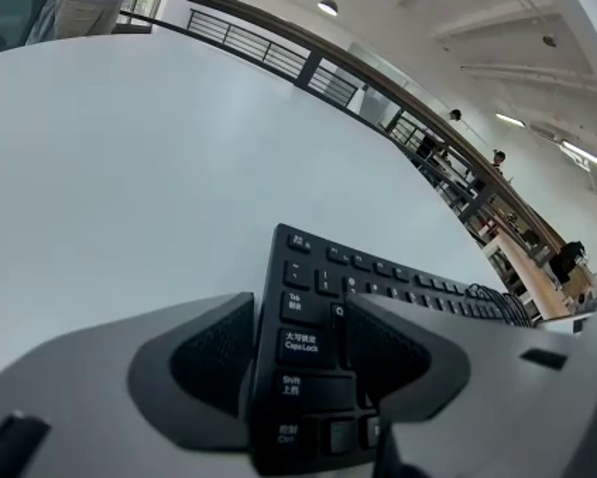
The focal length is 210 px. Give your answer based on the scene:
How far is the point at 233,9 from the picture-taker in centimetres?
58.8

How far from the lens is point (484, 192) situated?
101.4 centimetres

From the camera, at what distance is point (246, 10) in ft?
1.94

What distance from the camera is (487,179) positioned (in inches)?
38.32

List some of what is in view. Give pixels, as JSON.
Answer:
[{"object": "keyboard", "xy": [417, 292]}]

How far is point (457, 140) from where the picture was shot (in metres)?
0.86

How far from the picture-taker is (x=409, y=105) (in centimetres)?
79.7

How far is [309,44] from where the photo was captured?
68.2 centimetres

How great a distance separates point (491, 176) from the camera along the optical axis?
3.120 feet
